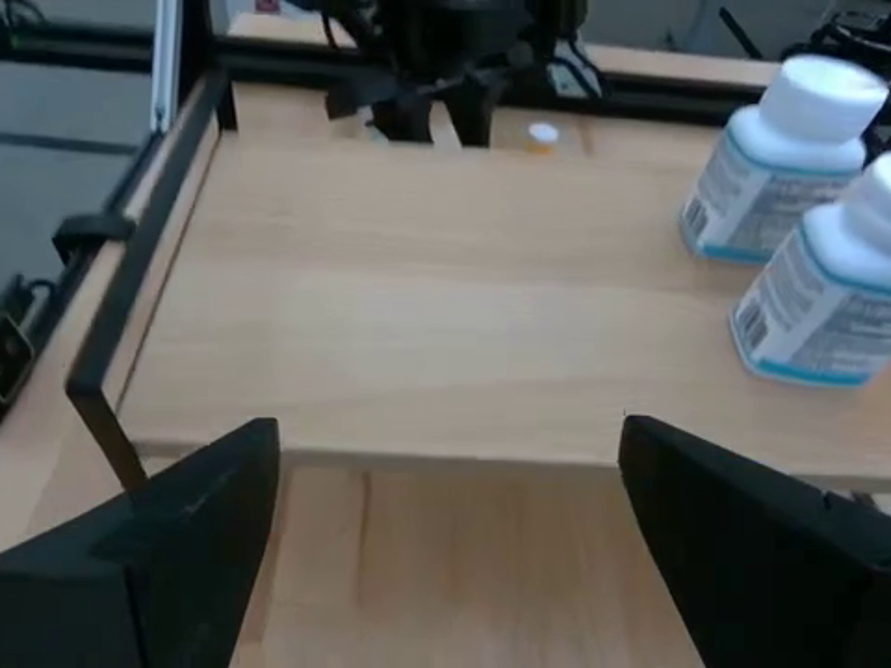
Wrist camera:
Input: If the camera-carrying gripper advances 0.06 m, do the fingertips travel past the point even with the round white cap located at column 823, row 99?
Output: No
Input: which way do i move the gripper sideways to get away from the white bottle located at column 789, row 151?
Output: Left
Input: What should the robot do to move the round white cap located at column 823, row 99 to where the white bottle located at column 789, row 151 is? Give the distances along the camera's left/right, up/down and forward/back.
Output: 0.003 m left, 0.015 m down, 0.015 m forward
